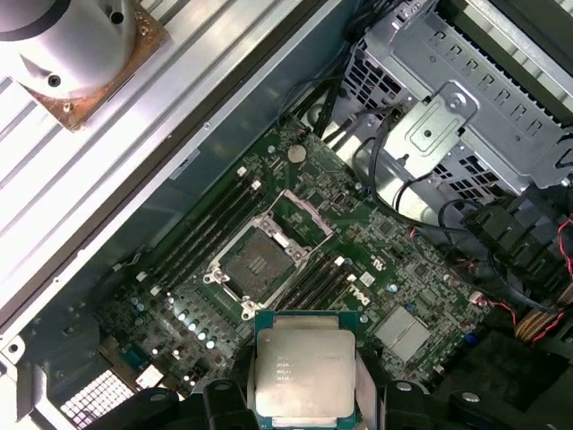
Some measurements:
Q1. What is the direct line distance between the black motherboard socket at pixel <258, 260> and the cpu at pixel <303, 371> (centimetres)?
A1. 22.7 centimetres.

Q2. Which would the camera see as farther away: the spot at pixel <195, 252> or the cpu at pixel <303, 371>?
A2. The spot at pixel <195, 252>.

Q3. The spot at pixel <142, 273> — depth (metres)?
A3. 0.356 metres.

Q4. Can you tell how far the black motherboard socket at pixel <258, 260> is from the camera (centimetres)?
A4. 37.4 centimetres.

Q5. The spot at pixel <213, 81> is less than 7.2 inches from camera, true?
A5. No.

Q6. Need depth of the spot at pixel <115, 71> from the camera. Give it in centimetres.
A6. 38.5 centimetres.

